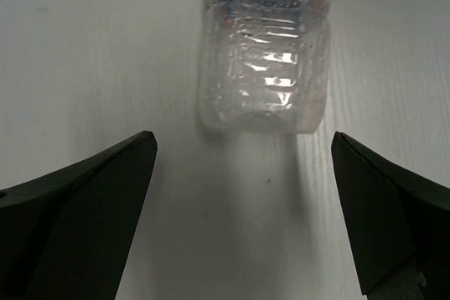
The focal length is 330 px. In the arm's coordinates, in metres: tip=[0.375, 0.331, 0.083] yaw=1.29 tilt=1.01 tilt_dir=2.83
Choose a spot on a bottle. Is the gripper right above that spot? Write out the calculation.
Bottle: pixel (265, 57)
Spot straight below the gripper: (242, 141)
Error right in the picture ≈ 0.010 m
Error up in the picture ≈ 0.040 m
Picture right, in the arm's axes = (cos(yaw), sin(yaw)) = (cos(1.29), sin(1.29)) = (0.277, 0.961)
Picture up, in the arm's axes = (-sin(yaw), cos(yaw)) = (-0.961, 0.277)
Move = error right × picture right + error up × picture up = 0.010 × (0.277, 0.961) + 0.040 × (-0.961, 0.277) = (-0.036, 0.021) m
Goal = tip + move = (0.375, 0.331) + (-0.036, 0.021) = (0.339, 0.352) m
Distance to move = √((-0.036)² + 0.021²) = 0.042 m
Lined up (within 0.02 m)? 0.042 ≥ 0.02, so no
